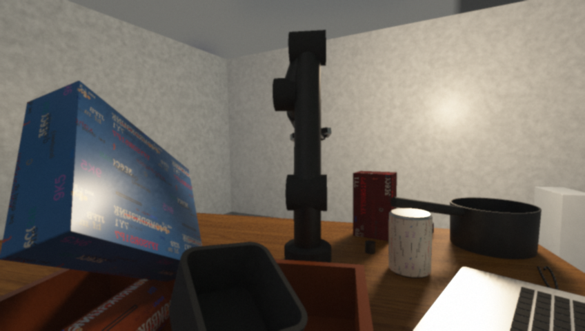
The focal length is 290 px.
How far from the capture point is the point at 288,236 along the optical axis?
743mm

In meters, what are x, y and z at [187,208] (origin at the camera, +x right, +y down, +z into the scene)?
(-0.150, 0.061, 0.409)

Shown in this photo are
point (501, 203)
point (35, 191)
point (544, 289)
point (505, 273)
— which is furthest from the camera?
point (501, 203)

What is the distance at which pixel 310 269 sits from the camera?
38.9cm

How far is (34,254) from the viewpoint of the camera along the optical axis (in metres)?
0.22

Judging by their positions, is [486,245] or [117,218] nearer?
[117,218]

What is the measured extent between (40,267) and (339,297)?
0.59 meters

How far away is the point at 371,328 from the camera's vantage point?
25.5 centimetres

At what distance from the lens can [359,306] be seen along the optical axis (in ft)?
0.95

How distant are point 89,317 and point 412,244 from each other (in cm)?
46.0

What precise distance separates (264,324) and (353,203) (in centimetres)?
47.2

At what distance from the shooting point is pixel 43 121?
0.881 ft

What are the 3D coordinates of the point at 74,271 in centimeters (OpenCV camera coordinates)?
(-29.8, 14.5, 39.2)

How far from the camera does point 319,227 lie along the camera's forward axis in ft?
1.86

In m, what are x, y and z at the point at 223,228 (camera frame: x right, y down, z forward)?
(-0.196, 0.180, 0.817)

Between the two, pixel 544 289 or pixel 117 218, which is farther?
pixel 544 289

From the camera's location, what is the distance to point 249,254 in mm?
321

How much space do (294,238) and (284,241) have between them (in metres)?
0.14

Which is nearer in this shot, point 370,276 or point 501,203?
point 370,276

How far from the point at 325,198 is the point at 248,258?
24.5cm

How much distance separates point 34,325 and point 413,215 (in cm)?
55.6

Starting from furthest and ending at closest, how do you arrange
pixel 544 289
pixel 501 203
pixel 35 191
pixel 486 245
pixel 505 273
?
pixel 501 203 → pixel 486 245 → pixel 505 273 → pixel 544 289 → pixel 35 191

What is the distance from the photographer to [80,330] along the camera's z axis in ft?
0.88
